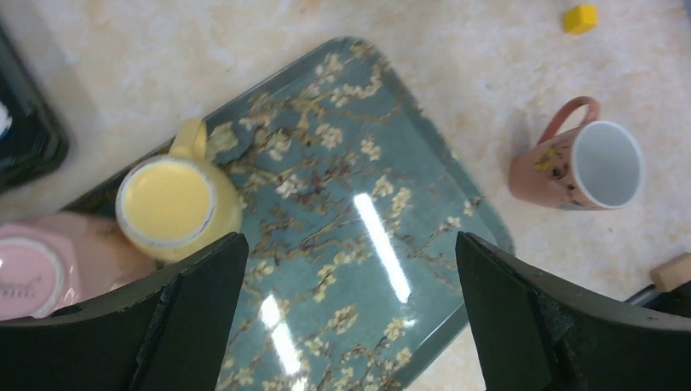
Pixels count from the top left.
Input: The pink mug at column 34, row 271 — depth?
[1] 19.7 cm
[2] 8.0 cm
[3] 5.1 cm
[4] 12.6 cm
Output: [1]
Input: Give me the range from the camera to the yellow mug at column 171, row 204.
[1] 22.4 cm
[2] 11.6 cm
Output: [1]
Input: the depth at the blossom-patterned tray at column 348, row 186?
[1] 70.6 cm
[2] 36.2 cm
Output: [2]
